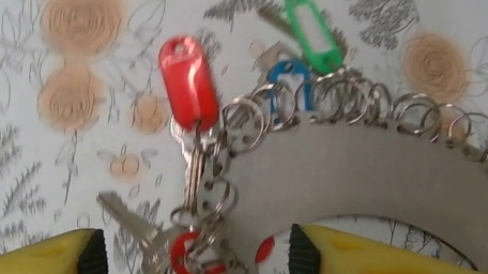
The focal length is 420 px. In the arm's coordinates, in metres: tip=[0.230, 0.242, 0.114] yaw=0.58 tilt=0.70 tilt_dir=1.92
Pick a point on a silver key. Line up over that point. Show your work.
Silver key: pixel (153, 239)
Spot straight below the gripper: (153, 218)
Error right in the image ≈ 0.000 m
Error up in the image ≈ -0.009 m
Image right, in the arm's axes = (cos(yaw), sin(yaw)) = (cos(0.58), sin(0.58)) = (0.836, 0.548)
Image up, in the arm's axes = (-sin(yaw), cos(yaw)) = (-0.548, 0.836)
Move = error right * image right + error up * image up = 0.000 * (0.836, 0.548) + (-0.009) * (-0.548, 0.836) = (0.005, -0.008) m
Goal = tip + move = (0.230, 0.242) + (0.005, -0.008) = (0.235, 0.234) m
Length of the move = sqrt(0.005^2 + (-0.008)^2) = 0.009 m
Lined up already (within 0.02 m)? 0.009 < 0.02, so yes
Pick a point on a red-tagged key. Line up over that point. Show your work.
Red-tagged key: pixel (192, 93)
Spot straight below the gripper: (153, 218)
Error right in the image ≈ 0.016 m
Error up in the image ≈ 0.056 m
Image right, in the arm's axes = (cos(yaw), sin(yaw)) = (cos(0.58), sin(0.58)) = (0.836, 0.548)
Image up, in the arm's axes = (-sin(yaw), cos(yaw)) = (-0.548, 0.836)
Move = error right * image right + error up * image up = 0.016 * (0.836, 0.548) + 0.056 * (-0.548, 0.836) = (-0.017, 0.056) m
Goal = tip + move = (0.230, 0.242) + (-0.017, 0.056) = (0.213, 0.298) m
Length of the move = sqrt((-0.017)^2 + 0.056^2) = 0.059 m
Lined up already (within 0.02 m)? 0.059 >= 0.02, so no
